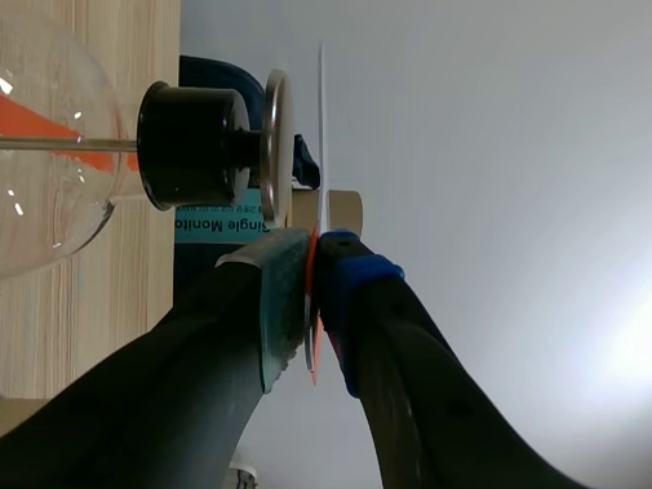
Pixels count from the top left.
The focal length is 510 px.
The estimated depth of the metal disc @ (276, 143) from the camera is 14 cm.
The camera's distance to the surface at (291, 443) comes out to 196 cm.
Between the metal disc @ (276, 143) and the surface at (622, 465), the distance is 239 cm.
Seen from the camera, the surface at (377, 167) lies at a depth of 110 cm.
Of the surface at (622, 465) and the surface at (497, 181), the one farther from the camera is the surface at (622, 465).
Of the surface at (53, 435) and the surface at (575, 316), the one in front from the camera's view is the surface at (53, 435).
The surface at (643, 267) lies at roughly 125 cm from the camera.
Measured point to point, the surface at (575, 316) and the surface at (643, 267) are 23 cm apart.
